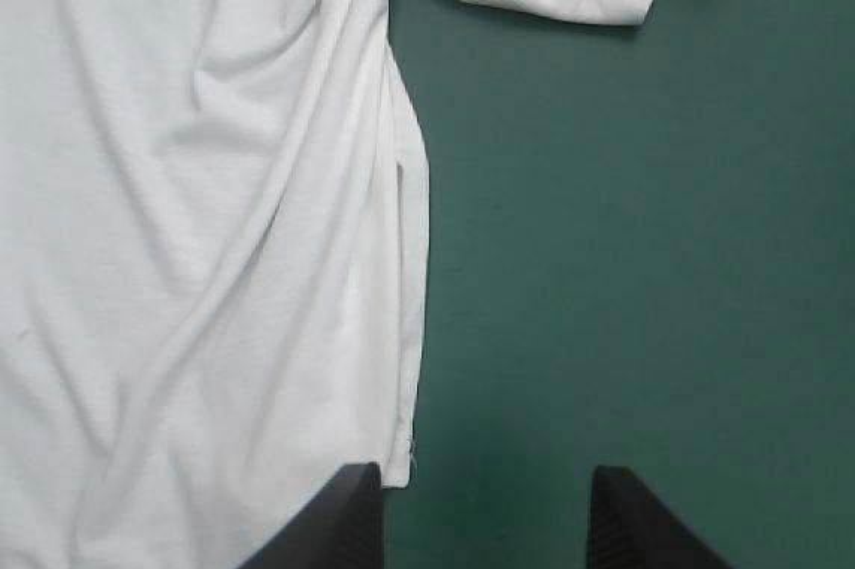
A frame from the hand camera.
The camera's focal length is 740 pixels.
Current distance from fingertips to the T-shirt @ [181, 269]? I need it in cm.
~27.3 cm
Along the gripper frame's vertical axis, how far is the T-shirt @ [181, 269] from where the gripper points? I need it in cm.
down 2.6 cm
